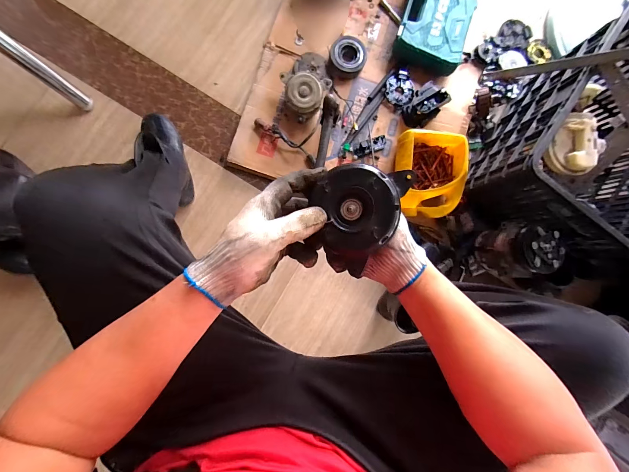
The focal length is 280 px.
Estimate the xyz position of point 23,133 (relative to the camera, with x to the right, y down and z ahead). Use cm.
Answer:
(-72.9, -25.7, 69.1)

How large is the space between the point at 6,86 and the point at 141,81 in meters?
0.351

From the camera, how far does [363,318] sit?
2.566 feet

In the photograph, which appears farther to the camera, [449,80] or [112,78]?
[449,80]

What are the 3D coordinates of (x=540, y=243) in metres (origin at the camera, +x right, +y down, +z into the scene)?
(0.512, 0.017, 0.624)

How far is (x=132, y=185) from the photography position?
0.348m

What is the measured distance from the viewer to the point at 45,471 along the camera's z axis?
211 mm

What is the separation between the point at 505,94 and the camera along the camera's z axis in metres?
0.834

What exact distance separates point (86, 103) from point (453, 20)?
1.033m

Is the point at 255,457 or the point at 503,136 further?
the point at 503,136

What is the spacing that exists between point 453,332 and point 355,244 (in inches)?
5.56

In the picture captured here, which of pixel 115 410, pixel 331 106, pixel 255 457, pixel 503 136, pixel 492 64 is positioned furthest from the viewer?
pixel 492 64

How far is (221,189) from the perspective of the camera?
2.503 ft

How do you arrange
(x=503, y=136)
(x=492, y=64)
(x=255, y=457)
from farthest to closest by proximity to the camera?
(x=492, y=64) > (x=503, y=136) > (x=255, y=457)

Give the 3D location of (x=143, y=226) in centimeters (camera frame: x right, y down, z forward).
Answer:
(-19.5, -1.1, 31.3)

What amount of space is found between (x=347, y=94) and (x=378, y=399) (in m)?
0.768

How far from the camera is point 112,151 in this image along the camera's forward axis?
748 millimetres

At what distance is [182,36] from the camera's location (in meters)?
0.790

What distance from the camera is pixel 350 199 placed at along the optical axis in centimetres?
27.7

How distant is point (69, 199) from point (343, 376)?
0.381m

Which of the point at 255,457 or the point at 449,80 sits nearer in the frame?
the point at 255,457

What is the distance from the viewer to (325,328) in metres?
0.761

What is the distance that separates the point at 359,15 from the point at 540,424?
3.323 ft
